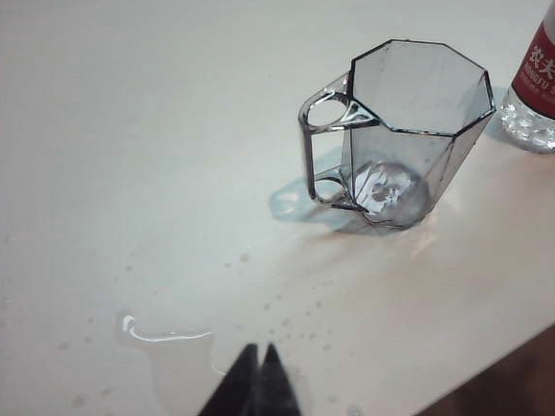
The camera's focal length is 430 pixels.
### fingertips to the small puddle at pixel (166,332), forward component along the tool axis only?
11.9 centimeters

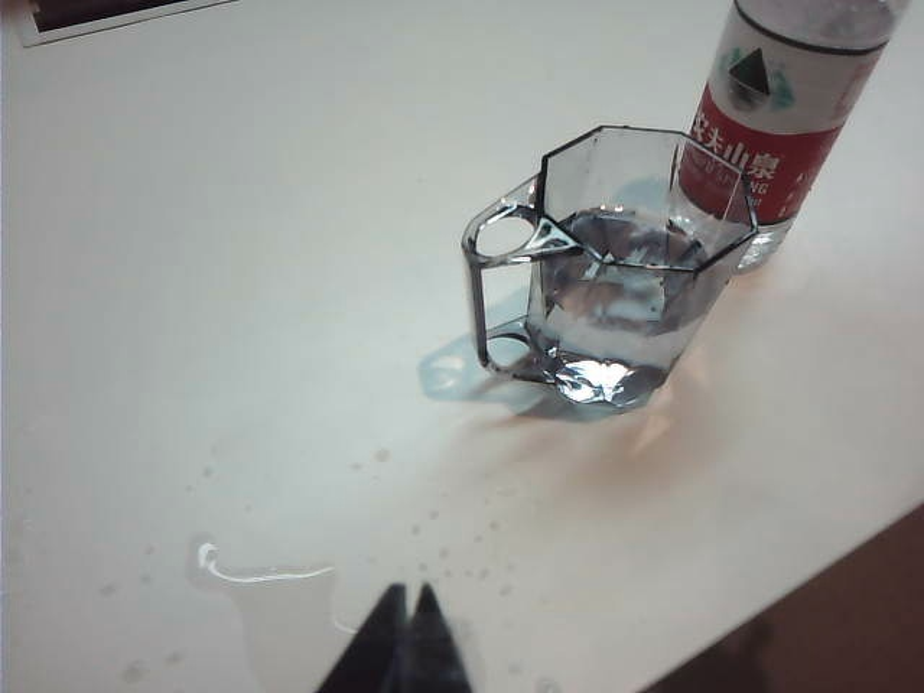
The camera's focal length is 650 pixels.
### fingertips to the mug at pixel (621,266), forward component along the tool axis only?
14.6 centimeters

